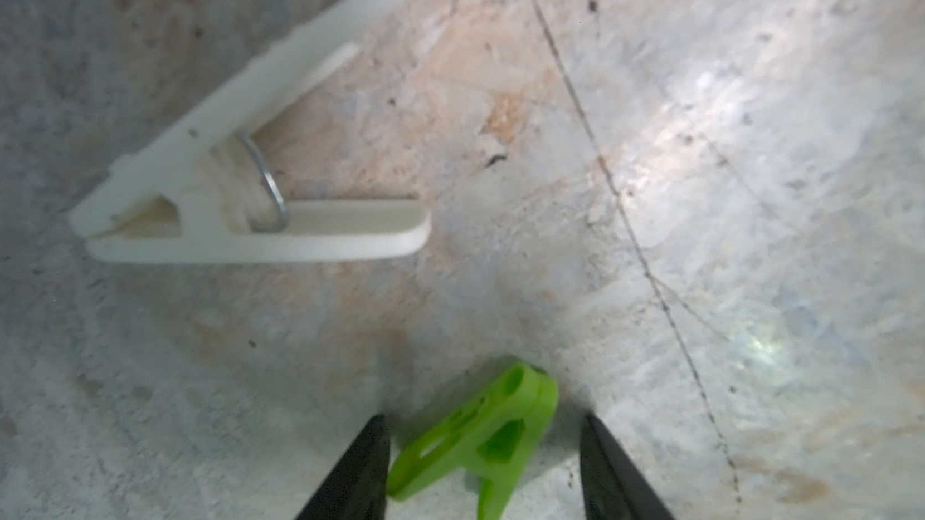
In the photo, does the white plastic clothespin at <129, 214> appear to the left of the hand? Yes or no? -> yes
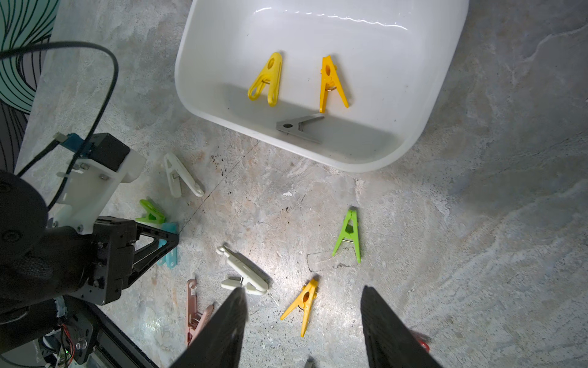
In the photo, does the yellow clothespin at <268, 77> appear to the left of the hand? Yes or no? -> yes
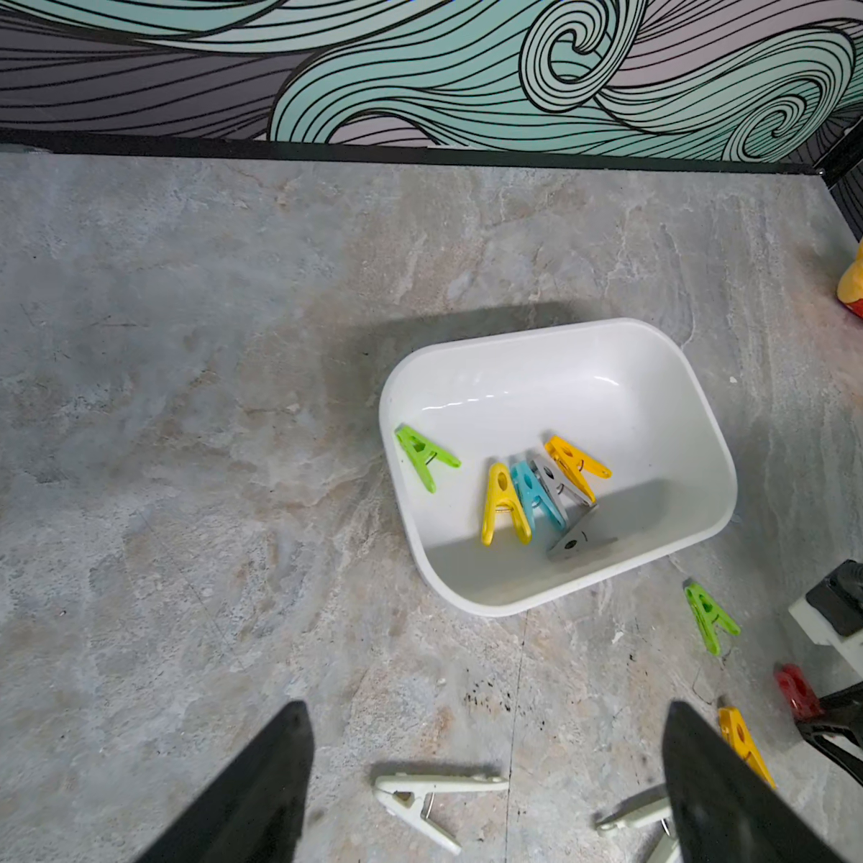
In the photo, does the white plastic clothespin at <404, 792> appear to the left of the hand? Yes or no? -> yes
